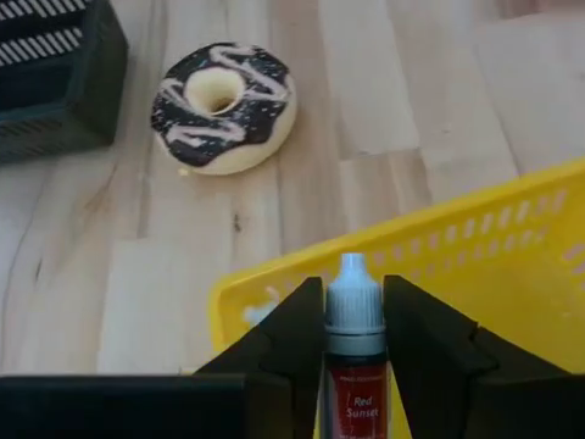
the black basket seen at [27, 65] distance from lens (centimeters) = 28
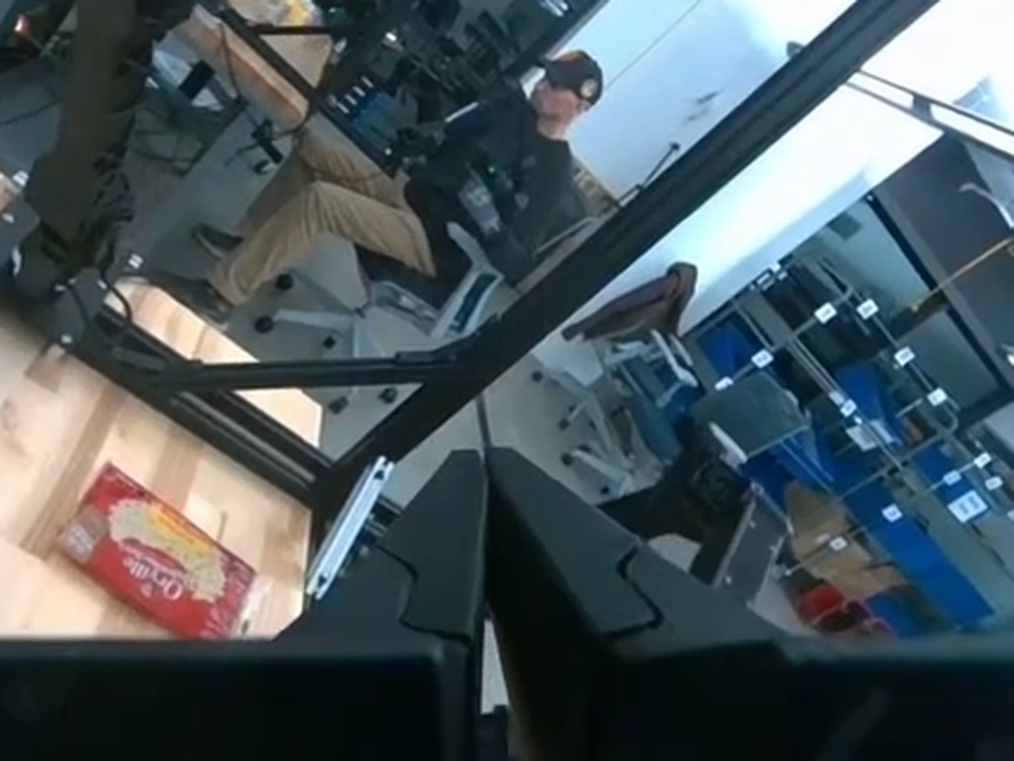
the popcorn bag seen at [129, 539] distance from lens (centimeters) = 60
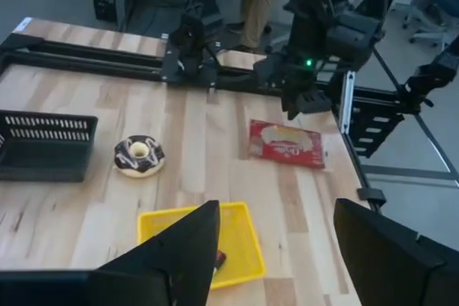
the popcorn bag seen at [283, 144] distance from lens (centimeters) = 59
